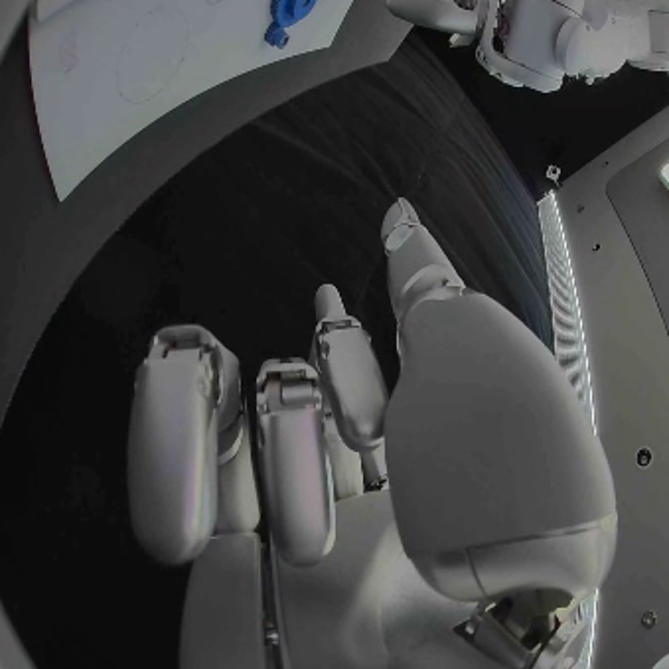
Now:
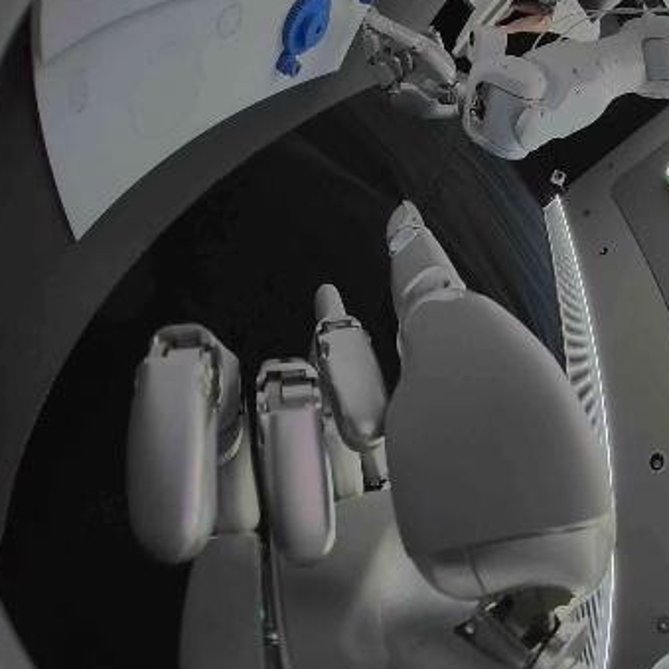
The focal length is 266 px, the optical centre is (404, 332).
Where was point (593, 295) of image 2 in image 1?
[584, 291]
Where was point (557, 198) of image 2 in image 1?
[551, 193]
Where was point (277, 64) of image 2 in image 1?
[265, 35]
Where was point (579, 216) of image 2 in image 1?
[573, 211]
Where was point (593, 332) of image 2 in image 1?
[583, 328]
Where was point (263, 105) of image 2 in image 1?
[251, 77]
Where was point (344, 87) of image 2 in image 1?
[335, 66]
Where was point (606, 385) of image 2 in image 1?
[595, 380]
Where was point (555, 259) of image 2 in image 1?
[547, 253]
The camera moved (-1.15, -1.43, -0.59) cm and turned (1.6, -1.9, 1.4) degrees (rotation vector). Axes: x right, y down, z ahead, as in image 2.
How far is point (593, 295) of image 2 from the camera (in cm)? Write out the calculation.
Same point in image 1: (584, 291)
Lens distortion: too large to triangulate
Depth ≈ 170.8 cm
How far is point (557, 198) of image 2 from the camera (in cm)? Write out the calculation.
Same point in image 1: (551, 193)
Lens distortion: too large to triangulate
Depth ≈ 271.6 cm
